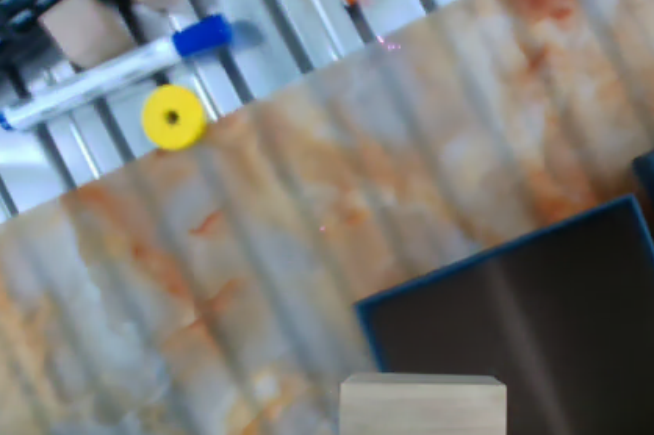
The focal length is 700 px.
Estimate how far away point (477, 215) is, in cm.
40.8
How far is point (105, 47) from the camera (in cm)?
40.4
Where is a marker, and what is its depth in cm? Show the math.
Position in the image: (205, 36)
Endpoints: (0, 123), (229, 25)
Size in the image = √((229 − 0)² + (123 − 25)²) = 249 px
Real size ≈ 14.4 cm
Distance from the camera = focal length × real size ÷ size in the image = 700 × 14.4 ÷ 249 = 40.5 cm
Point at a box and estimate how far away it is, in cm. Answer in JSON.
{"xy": [549, 313], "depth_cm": 40.6}
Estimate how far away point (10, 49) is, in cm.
40.3
